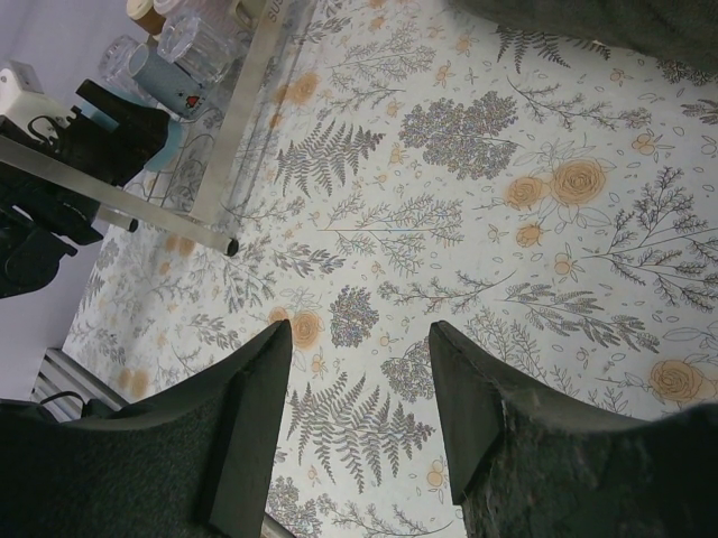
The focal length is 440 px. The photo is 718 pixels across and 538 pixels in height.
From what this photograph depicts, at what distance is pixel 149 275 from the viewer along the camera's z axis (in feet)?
2.120

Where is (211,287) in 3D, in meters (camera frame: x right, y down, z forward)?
(-0.193, 0.017, 0.560)

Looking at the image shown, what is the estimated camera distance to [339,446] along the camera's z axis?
0.402m

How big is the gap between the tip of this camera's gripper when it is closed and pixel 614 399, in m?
0.236

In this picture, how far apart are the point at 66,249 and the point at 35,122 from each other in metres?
0.129

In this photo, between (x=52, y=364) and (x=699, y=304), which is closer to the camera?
(x=699, y=304)

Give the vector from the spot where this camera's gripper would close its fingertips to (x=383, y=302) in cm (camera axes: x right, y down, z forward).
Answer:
(2.0, 0.8, 26.7)

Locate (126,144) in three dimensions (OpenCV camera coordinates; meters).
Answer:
(-0.278, -0.153, 0.512)

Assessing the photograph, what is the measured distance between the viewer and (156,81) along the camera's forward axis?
21.19 inches

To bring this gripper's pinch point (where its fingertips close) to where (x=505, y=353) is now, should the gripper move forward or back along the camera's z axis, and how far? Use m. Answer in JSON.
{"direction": "forward", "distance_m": 0.195}

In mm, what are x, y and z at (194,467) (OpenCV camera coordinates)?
(-26, 30, 67)

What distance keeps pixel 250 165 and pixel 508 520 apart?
567 mm

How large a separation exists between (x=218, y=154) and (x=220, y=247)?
11.2 cm

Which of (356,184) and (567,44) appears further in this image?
(356,184)

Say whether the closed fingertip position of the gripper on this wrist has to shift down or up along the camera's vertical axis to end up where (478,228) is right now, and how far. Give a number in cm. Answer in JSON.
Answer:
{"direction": "up", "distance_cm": 5.9}

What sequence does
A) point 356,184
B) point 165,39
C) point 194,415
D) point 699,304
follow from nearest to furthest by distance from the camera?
point 194,415 → point 699,304 → point 356,184 → point 165,39

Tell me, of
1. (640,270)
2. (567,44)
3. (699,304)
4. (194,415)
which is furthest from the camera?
(567,44)

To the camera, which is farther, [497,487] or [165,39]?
[165,39]

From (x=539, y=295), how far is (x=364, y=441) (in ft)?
0.643

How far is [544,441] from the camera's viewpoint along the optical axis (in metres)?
0.057

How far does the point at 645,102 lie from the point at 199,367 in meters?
0.524

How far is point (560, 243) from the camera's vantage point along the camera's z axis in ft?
1.122

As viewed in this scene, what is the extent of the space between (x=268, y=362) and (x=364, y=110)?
43.5cm

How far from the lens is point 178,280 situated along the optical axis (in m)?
0.602

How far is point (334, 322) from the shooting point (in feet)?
1.446

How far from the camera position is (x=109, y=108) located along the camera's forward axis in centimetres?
48.0

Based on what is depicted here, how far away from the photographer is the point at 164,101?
0.562 meters
